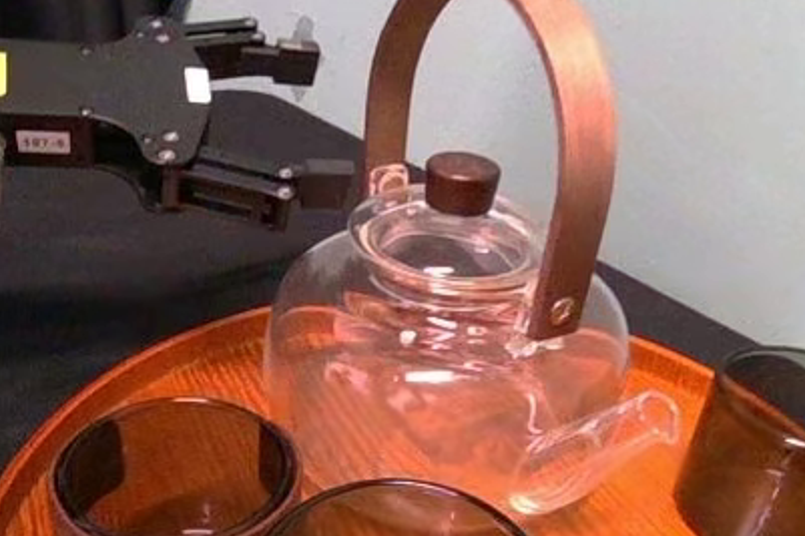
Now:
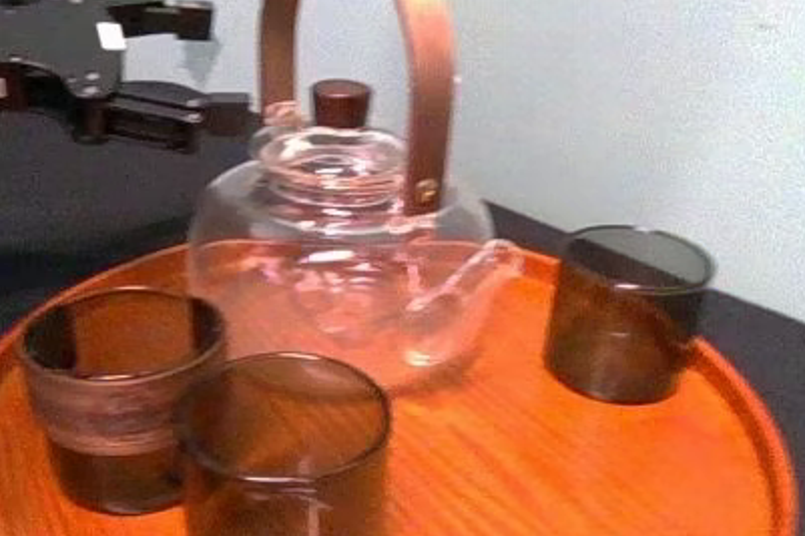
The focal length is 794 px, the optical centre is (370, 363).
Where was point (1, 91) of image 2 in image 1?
[66, 147]
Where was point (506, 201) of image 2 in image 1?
[631, 267]
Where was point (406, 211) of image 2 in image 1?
[534, 333]
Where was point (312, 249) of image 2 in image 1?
[410, 366]
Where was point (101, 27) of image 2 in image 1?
[187, 73]
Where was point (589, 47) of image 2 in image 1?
[754, 104]
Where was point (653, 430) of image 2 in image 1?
out of view
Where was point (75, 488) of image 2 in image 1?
out of view
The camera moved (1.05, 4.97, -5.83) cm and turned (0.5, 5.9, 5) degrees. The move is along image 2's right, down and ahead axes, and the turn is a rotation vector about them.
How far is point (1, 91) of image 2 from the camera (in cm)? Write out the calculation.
In image 1: (66, 147)
Lens distortion: small
Corrected for the turn = (66, 147) rotated by (-0.5, -5.9, -5) degrees = (-50, 176)
Parallax in y = 176 - 91 = 85 px
Pixels from centre = 176 - 363 = -187 px
Depth = (focal length * move down - pixels from centre * move ahead) / parallax = (794 * 4.97 - (-187) * (-5.83)) / 85 = (3946.18 - 1090.21) / 85 = 2855.97 / 85 = 33.6 cm
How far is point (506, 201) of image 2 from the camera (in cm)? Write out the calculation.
In image 1: (631, 267)
Lens distortion: small
Corrected for the turn = (631, 267) rotated by (-0.5, -5.9, -5) degrees = (534, 258)
Parallax in y = 258 - 201 = 57 px
Pixels from centre = 258 - 363 = -105 px
Depth = (focal length * move down - pixels from centre * move ahead) / parallax = (794 * 4.97 - (-105) * (-5.83)) / 57 = (3946.18 - 612.15) / 57 = 3334.03 / 57 = 58.5 cm
